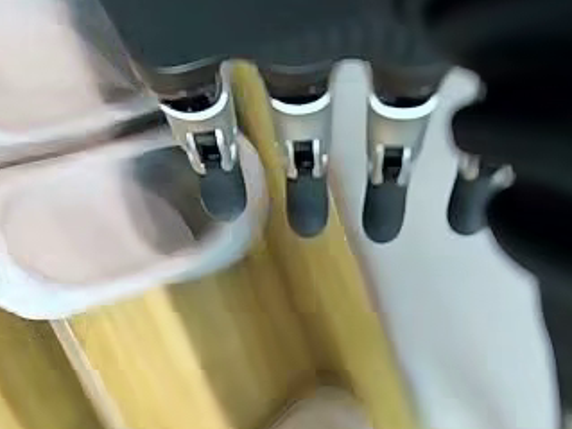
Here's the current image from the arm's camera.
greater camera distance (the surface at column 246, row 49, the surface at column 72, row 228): The surface at column 72, row 228
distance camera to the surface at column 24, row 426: 45 cm
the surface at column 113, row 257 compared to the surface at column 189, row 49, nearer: The surface at column 189, row 49
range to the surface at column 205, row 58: 9 cm
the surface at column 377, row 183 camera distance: 15 cm
